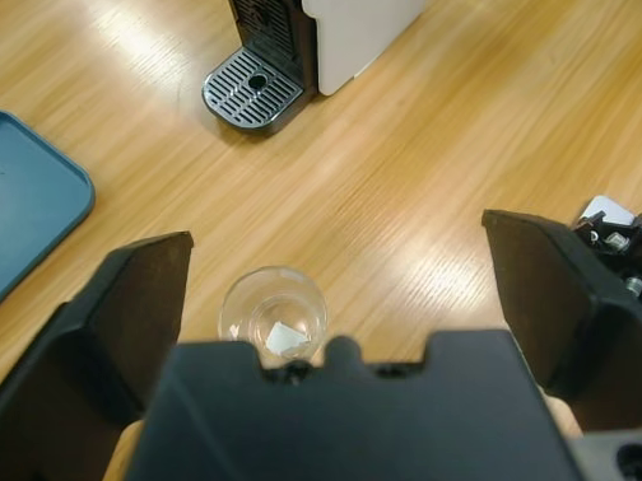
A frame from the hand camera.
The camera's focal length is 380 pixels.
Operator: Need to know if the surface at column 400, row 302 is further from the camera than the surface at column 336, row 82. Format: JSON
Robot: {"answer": false}
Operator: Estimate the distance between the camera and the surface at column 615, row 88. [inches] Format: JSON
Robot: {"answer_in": 16.4}
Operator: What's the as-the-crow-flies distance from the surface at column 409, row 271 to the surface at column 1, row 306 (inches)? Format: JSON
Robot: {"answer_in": 14.3}
